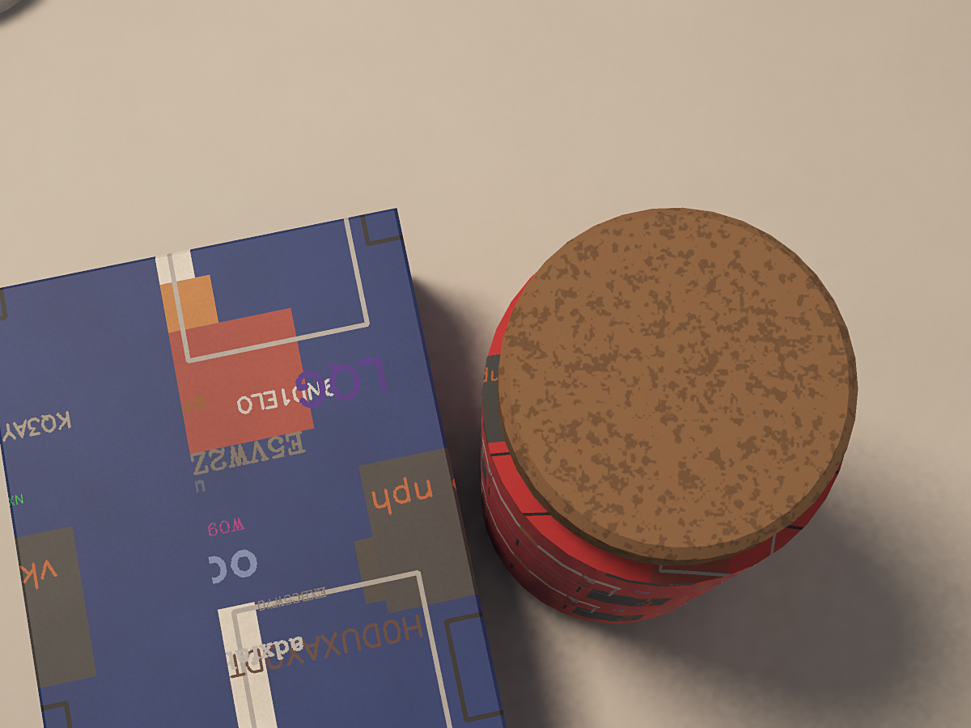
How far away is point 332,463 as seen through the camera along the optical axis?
383 millimetres

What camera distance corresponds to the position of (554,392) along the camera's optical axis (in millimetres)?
294

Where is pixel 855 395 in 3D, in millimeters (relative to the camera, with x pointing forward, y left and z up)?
(295, -66, -6)

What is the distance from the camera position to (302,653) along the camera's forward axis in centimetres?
37.4

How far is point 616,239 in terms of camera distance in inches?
11.79

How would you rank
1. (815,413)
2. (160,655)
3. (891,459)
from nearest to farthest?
1. (815,413)
2. (160,655)
3. (891,459)

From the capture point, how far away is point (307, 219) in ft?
1.502

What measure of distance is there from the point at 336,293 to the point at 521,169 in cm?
9.1

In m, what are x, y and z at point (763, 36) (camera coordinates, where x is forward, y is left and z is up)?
(0.470, -0.079, 0.093)

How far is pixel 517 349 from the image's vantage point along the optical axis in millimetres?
295

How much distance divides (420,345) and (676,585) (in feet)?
0.344

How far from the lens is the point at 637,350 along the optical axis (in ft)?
0.969

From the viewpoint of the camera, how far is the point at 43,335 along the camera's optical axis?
38.9 centimetres

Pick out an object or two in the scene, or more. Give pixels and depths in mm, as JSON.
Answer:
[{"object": "jar", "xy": [660, 412], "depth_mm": 293}]

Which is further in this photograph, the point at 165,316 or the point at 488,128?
the point at 488,128

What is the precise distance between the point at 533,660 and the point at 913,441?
0.118 metres

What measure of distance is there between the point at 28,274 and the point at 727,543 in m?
0.242

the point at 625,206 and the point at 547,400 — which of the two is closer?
the point at 547,400
